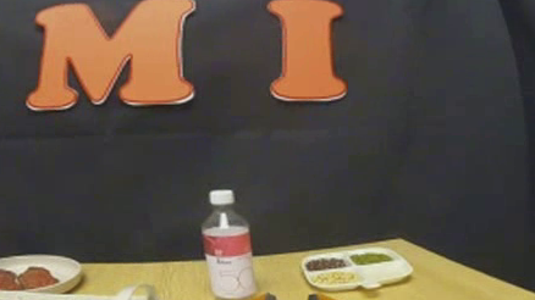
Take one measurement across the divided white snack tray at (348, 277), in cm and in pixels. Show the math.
Physical size ≈ 16.4 cm
Edge pixels: (303, 270), (412, 266)
Size in the image = √((412 - 303)² + (270 - 266)²) = 109 px
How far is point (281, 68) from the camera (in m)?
0.78
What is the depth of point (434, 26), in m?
0.84
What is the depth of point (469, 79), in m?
0.83
